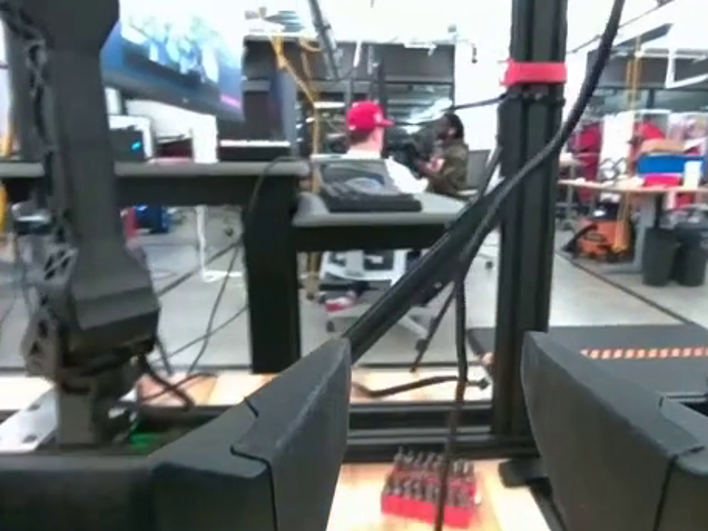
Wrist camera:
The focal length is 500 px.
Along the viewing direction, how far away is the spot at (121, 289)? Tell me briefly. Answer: I'd say 16 inches.
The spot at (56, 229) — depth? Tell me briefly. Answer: Looks like 16 inches.
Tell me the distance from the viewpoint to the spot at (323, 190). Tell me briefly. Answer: The camera is 36 inches from the spot at (323, 190).
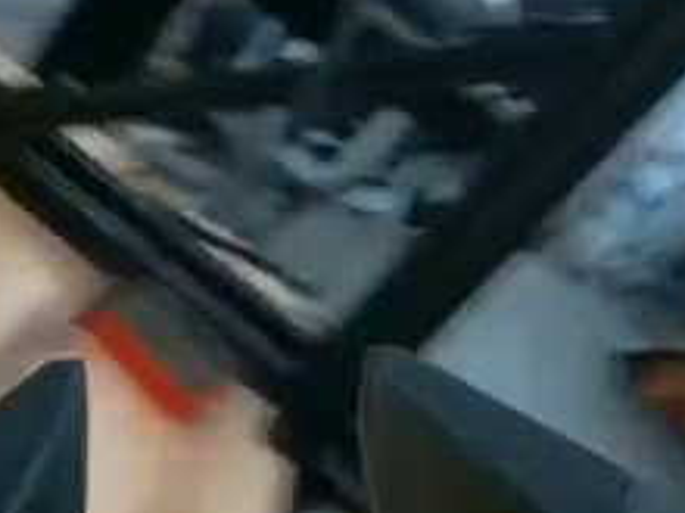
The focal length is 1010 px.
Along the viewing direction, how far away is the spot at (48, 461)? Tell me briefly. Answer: I'd say 3 inches.
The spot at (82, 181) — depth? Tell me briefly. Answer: Looks like 22 inches.
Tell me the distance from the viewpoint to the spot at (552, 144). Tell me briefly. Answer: The camera is 19 inches from the spot at (552, 144).
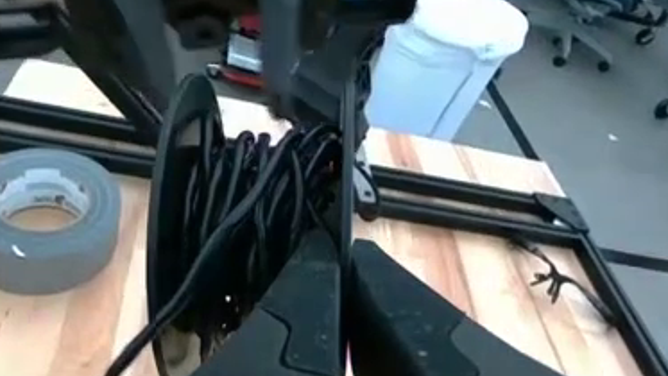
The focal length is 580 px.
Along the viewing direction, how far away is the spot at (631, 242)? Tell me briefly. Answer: I'd say 90 inches.
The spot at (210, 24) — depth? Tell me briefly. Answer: Looks like 9 inches.
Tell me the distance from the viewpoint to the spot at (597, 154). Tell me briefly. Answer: The camera is 108 inches from the spot at (597, 154).
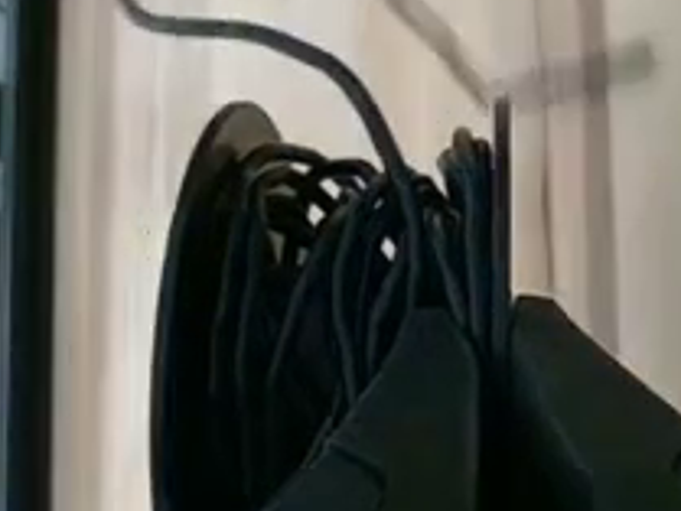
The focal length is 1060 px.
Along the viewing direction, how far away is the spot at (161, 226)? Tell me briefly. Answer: I'd say 16 inches.
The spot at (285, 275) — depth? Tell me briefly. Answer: Looks like 6 inches.
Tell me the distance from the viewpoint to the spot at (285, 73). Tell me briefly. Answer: The camera is 12 inches from the spot at (285, 73).
